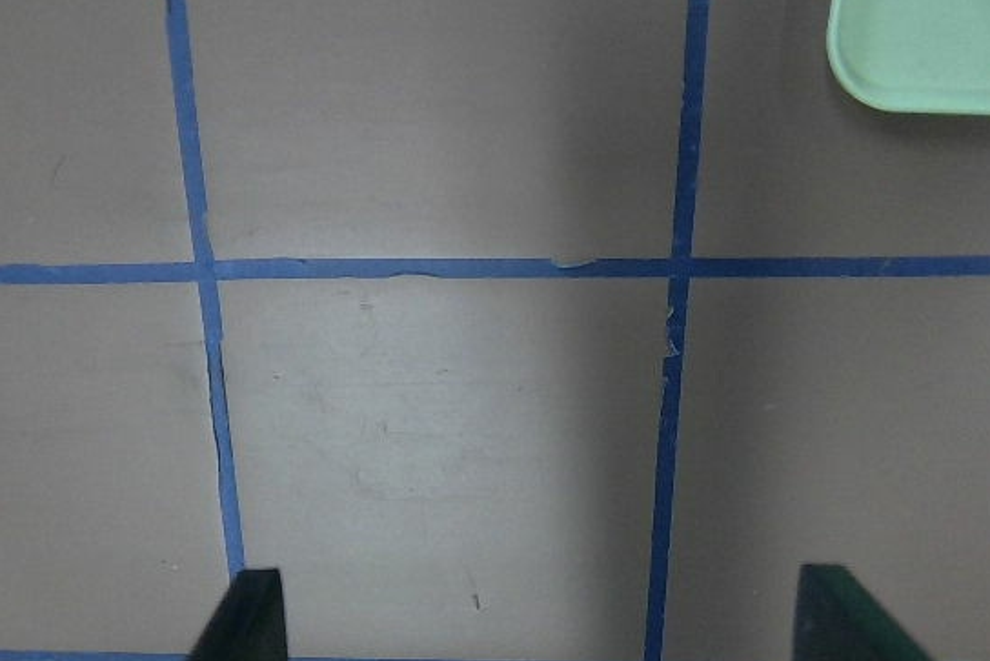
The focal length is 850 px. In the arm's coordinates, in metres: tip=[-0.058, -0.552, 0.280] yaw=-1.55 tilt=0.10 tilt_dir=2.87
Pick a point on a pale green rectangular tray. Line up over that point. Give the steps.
Pale green rectangular tray: pixel (938, 28)
Where the gripper would land: (527, 292)
Error right in the image ≈ 0.186 m
Error up in the image ≈ 0.120 m
Image right, in the arm's axes = (cos(yaw), sin(yaw)) = (cos(-1.55), sin(-1.55)) = (0.021, -1.000)
Image up, in the arm's axes = (-sin(yaw), cos(yaw)) = (1.000, 0.021)
Move = error right × image right + error up × image up = 0.186 × (0.021, -1.000) + 0.120 × (1.000, 0.021) = (0.124, -0.183) m
Target = tip + move = (-0.058, -0.552) + (0.124, -0.183) = (0.066, -0.735) m
Length of the move = √(0.124² + (-0.183)²) = 0.221 m
Already lined up (within 0.02 m)? 0.221 ≥ 0.02, so no
